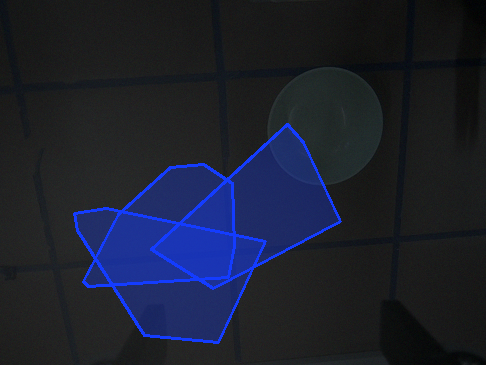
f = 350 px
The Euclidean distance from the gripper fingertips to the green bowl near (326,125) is 0.337 m.
